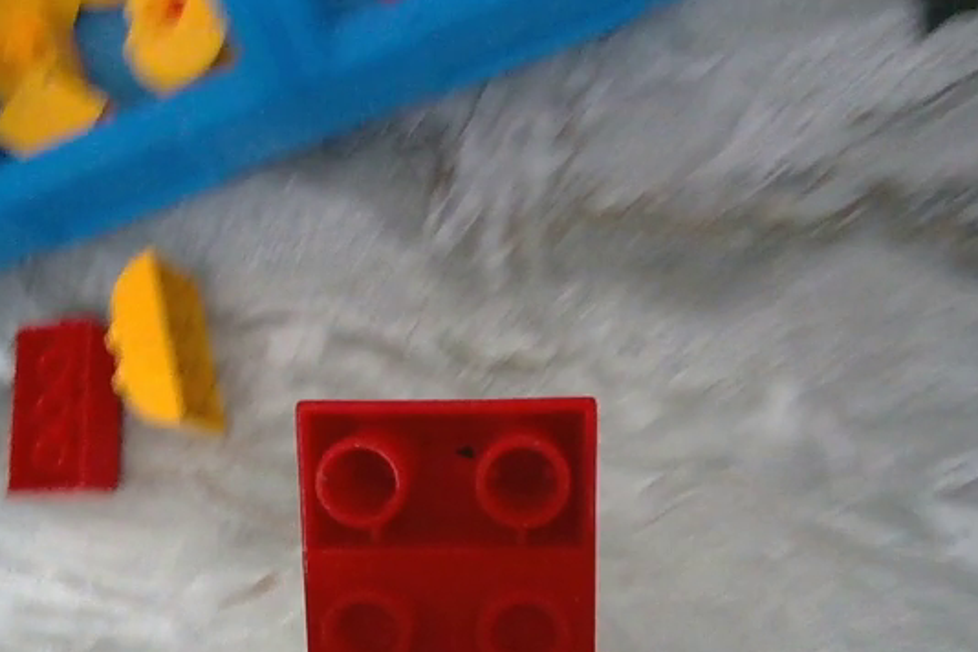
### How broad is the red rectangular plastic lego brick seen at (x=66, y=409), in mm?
My estimate is 37 millimeters.

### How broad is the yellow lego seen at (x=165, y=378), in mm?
My estimate is 36 millimeters.

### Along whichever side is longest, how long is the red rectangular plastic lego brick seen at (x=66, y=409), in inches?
2.5 inches or so.

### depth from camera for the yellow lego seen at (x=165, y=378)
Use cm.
Roughly 24.1 centimeters.

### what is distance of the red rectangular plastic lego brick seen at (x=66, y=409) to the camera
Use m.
Looks like 0.257 meters.

